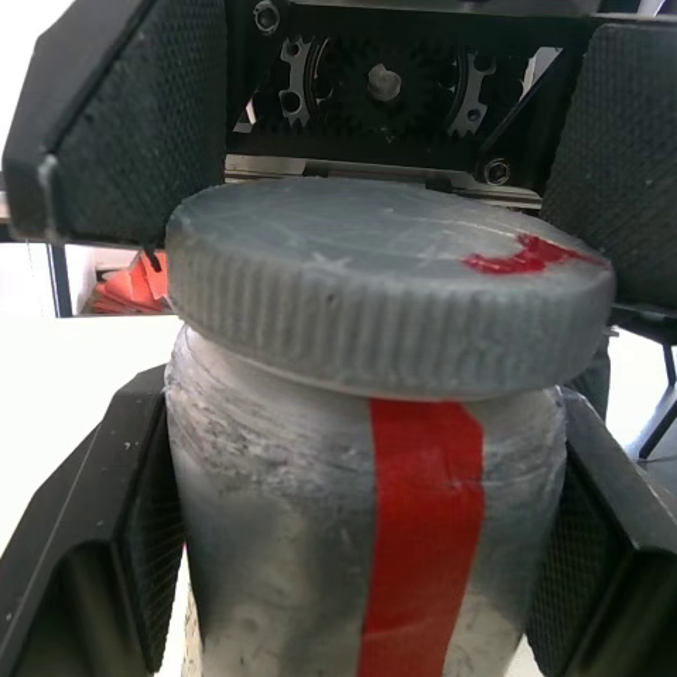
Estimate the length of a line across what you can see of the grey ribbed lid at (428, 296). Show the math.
Physical span ≈ 4.7 cm
Opposite edges: (168, 253), (604, 326)
Span in the image = √((604 - 168)² + (326 - 253)²) = 442 px
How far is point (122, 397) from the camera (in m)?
0.076
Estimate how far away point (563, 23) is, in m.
0.089
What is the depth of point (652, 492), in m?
0.065
